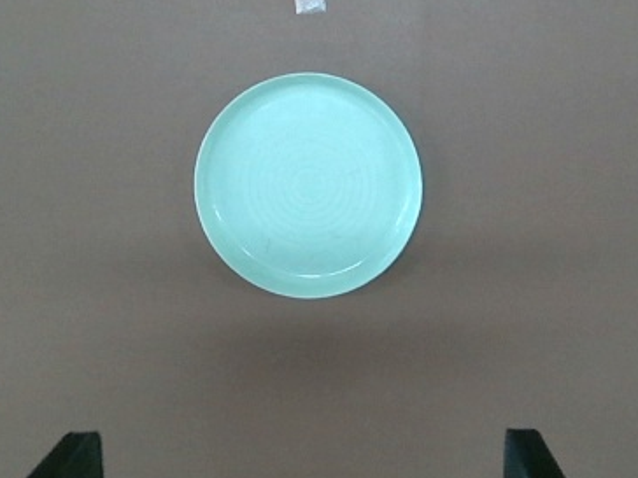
The Euclidean distance from the gripper fingertips to the pale green plate seen at (309, 186) is 0.408 meters.
